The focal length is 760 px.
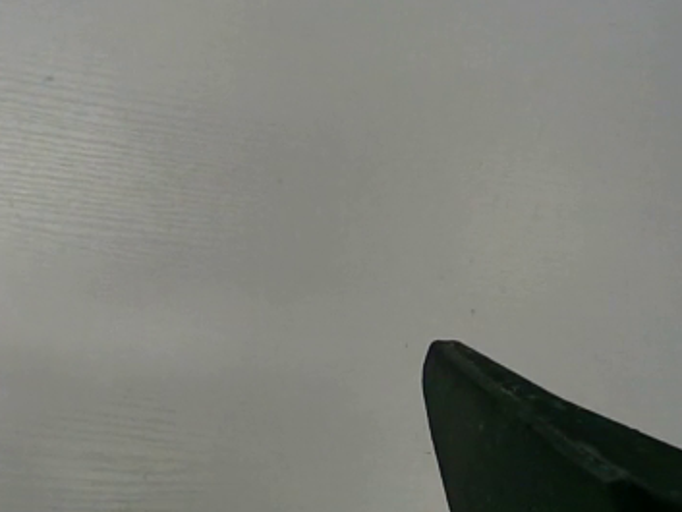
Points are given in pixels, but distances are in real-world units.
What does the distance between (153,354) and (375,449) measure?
0.118 m

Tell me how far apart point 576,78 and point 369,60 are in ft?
0.380

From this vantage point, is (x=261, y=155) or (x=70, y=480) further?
(x=261, y=155)

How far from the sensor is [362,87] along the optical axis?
36.7cm

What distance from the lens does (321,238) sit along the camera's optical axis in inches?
14.12

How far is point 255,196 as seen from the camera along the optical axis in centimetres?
34.7

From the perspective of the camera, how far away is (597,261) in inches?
16.37

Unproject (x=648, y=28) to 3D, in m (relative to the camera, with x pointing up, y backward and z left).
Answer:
(0.121, -0.430, -0.162)

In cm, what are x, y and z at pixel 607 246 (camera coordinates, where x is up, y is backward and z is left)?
(0.5, -41.8, -13.8)

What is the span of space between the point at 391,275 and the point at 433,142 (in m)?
0.069

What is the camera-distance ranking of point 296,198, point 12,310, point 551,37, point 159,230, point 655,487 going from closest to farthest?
point 655,487 < point 12,310 < point 159,230 < point 296,198 < point 551,37

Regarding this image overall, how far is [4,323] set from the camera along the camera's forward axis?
1.000 ft

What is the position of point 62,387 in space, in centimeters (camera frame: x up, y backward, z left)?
(-5.7, -31.3, 12.0)

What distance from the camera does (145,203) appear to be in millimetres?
328

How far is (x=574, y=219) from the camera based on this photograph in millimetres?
411

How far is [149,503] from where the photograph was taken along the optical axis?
327 millimetres

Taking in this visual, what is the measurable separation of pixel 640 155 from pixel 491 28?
10.8cm

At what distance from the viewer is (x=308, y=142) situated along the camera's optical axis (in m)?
0.357

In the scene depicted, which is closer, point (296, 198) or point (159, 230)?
point (159, 230)

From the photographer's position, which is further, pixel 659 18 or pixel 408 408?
pixel 659 18

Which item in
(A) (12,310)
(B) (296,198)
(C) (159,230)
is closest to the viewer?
(A) (12,310)

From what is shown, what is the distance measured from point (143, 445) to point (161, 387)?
1.06 inches

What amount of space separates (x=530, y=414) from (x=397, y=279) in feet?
0.879
